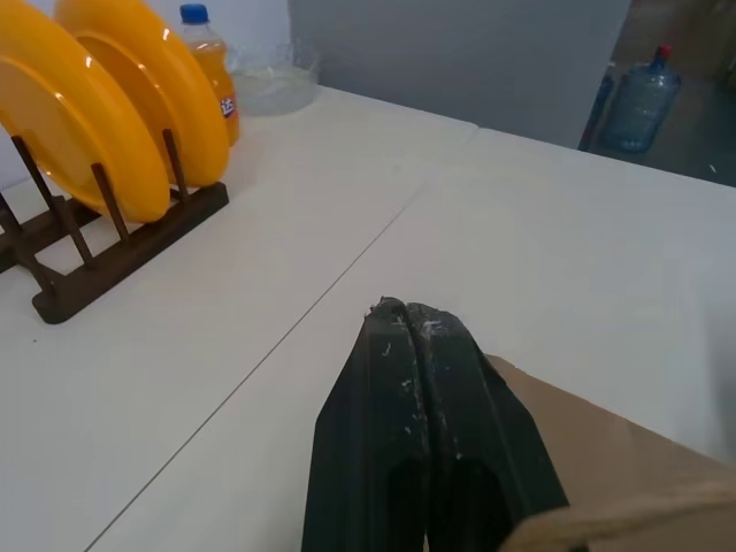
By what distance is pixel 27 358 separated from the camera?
1.025 feet

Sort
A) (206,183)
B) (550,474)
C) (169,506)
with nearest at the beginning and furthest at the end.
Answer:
(550,474) < (169,506) < (206,183)

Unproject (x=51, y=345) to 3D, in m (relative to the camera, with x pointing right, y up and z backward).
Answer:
(-0.229, -0.048, -0.321)

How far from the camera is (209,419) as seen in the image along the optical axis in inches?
11.13

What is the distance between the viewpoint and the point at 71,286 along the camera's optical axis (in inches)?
13.39

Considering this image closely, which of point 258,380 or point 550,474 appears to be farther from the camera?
point 258,380

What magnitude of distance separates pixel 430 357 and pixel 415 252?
35.0 centimetres

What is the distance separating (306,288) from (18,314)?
220 millimetres

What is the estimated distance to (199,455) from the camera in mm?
262

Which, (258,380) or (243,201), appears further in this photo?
(243,201)

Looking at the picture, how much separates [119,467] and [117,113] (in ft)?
0.75

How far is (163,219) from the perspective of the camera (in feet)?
1.34

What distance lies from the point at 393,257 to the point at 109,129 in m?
0.24

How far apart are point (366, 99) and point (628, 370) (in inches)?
20.90

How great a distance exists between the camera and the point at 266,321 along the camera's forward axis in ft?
1.14

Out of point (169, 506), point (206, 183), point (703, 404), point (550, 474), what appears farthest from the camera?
point (206, 183)

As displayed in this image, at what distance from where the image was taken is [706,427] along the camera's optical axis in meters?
0.29

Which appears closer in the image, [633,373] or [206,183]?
[633,373]

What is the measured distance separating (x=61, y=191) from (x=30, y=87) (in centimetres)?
15.6

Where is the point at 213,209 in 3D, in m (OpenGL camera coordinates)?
(-0.154, 0.068, -0.443)

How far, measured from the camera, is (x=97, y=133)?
312mm

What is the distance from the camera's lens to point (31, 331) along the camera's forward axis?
0.33 m

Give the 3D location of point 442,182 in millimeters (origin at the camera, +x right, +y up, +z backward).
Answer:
(81, 109, -512)
